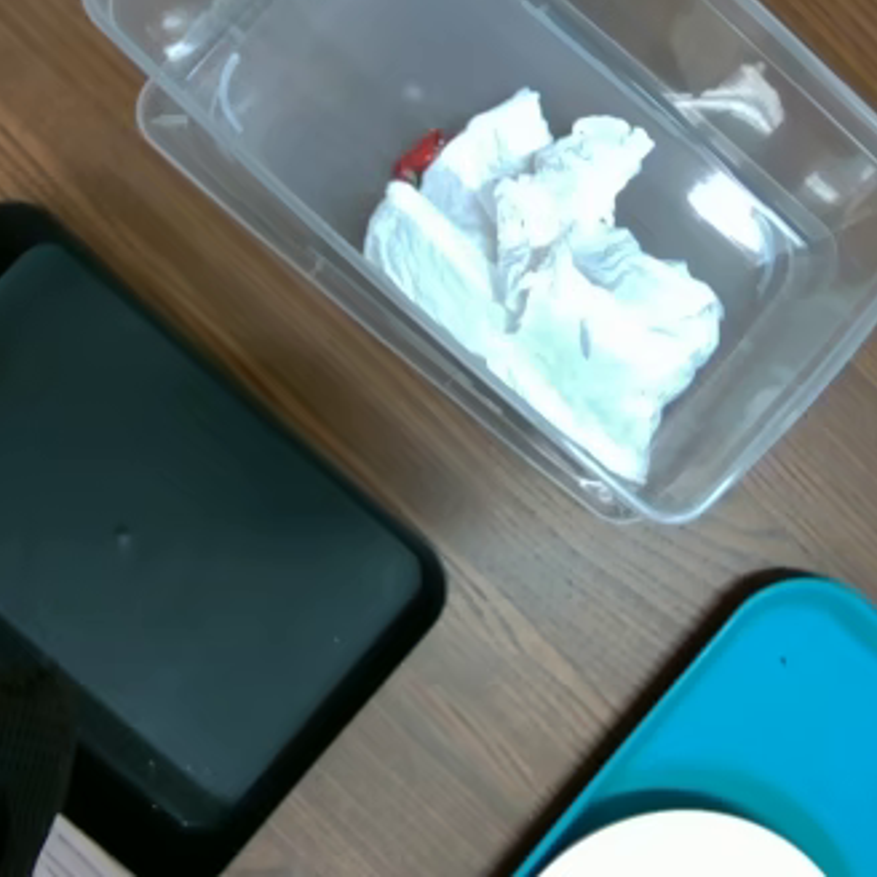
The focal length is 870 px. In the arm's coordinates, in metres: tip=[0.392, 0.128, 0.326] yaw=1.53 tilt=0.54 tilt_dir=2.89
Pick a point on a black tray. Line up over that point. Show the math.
Black tray: at (20, 490)
Spot straight below the gripper: (399, 515)
Gap right in the image ≈ -0.177 m
Gap up in the image ≈ 0.009 m
Image right, in the arm's axes = (cos(yaw), sin(yaw)) = (cos(1.53), sin(1.53)) = (0.041, 0.999)
Image up, in the arm's axes = (-sin(yaw), cos(yaw)) = (-0.999, 0.041)
Move = gap right × image right + gap up × image up = -0.177 × (0.041, 0.999) + 0.009 × (-0.999, 0.041) = (-0.016, -0.176) m
Target = tip + move = (0.392, 0.128) + (-0.016, -0.176) = (0.376, -0.048) m
Length of the move = √((-0.016)² + (-0.176)²) = 0.177 m
Lined up before the move (within 0.02 m)? 0.177 ≥ 0.02, so no
